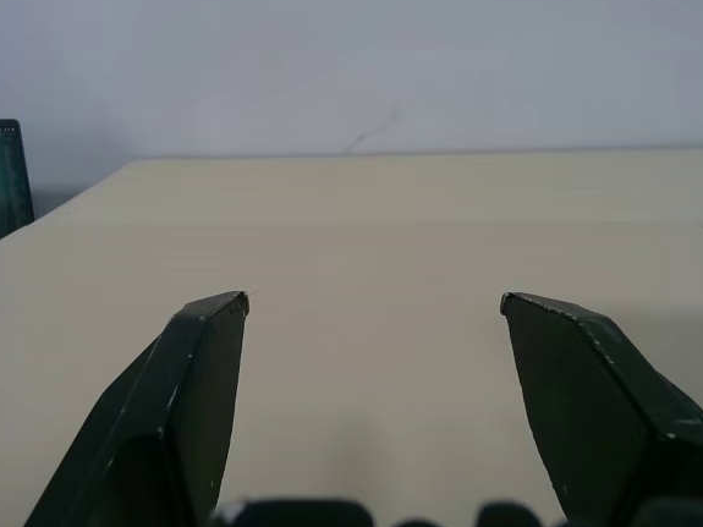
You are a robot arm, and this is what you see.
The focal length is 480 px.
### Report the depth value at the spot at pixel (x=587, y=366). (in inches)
2.8 in

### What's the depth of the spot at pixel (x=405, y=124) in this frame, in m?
0.541 m

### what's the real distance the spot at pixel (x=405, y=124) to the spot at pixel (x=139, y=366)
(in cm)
51.2 cm

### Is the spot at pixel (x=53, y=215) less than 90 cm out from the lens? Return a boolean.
true

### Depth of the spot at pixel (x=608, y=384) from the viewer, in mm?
67 mm

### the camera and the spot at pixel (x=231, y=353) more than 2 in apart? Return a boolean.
true

